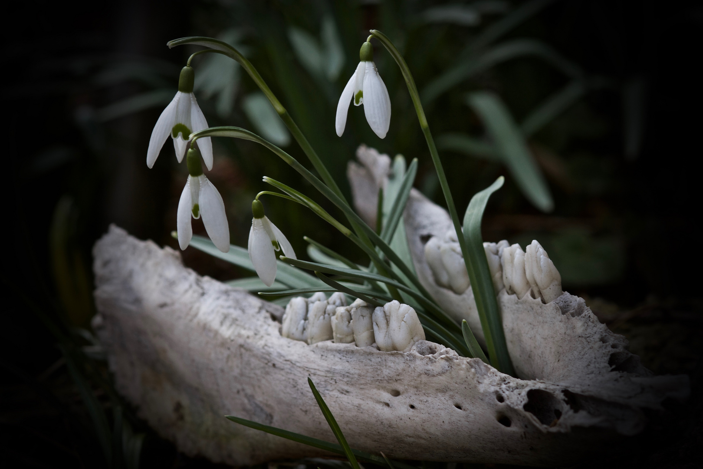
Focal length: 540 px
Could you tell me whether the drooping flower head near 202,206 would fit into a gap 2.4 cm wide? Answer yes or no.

Yes.

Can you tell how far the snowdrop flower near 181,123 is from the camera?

15.1 cm.

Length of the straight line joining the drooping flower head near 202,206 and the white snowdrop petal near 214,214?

0.4 cm.

